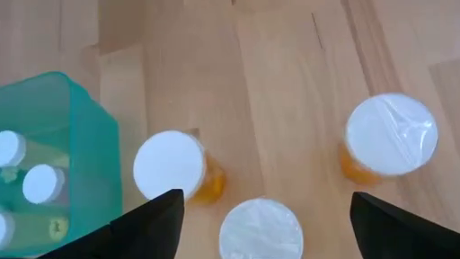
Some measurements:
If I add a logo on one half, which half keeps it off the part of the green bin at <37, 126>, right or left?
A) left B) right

B)

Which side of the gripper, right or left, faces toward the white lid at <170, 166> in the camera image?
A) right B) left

B)

